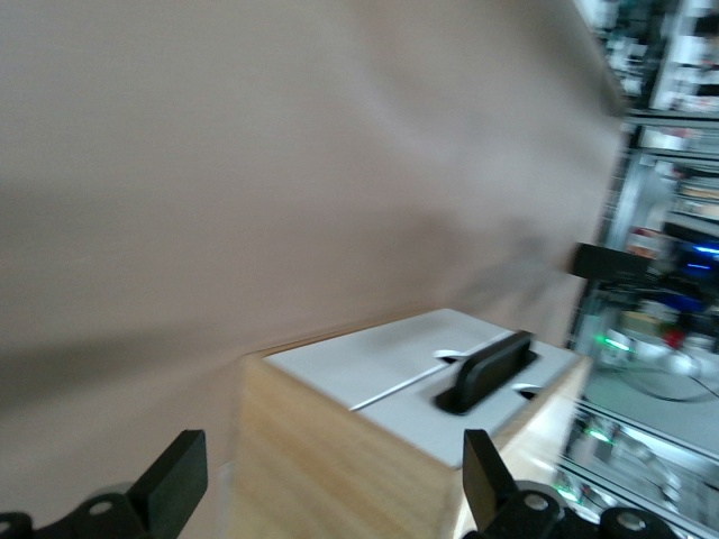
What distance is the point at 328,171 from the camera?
0.389 m

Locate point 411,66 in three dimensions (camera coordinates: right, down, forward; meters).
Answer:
(0.049, -0.209, 0.437)

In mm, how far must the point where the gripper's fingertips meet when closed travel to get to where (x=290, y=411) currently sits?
183

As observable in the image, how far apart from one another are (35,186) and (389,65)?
1.016 feet

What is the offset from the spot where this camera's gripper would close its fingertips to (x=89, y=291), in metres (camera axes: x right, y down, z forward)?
(-0.155, -0.052, 0.097)

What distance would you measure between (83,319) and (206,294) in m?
0.083

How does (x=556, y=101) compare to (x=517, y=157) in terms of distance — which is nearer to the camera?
(x=517, y=157)

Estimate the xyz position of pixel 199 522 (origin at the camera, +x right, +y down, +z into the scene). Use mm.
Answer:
(-146, 222, 386)

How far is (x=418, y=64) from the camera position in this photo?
444 millimetres

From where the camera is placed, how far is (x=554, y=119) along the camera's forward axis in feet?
2.679

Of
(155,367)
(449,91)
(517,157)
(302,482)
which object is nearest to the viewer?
(155,367)

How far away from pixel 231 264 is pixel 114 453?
0.156 metres

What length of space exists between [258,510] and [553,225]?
0.902 metres

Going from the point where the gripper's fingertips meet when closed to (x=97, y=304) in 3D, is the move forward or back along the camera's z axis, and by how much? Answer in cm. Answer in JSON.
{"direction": "forward", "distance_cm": 10.2}

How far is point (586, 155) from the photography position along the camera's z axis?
108.3 cm

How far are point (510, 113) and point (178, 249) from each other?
0.547 meters

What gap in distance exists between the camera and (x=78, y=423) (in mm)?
278

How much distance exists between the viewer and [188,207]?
295 millimetres

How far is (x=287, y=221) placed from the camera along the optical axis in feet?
1.208

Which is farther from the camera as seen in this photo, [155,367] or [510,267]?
[510,267]

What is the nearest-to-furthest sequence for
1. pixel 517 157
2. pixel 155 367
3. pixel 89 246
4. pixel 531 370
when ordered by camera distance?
pixel 89 246
pixel 155 367
pixel 531 370
pixel 517 157

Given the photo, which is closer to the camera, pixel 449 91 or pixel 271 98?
pixel 271 98

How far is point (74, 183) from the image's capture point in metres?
0.239

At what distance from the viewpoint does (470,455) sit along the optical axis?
0.137 meters

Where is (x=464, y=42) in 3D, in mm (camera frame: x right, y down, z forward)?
(117, -268, 500)

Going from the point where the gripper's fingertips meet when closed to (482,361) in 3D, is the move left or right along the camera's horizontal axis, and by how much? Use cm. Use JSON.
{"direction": "right", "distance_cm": 10.9}

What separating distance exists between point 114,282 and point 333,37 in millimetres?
249
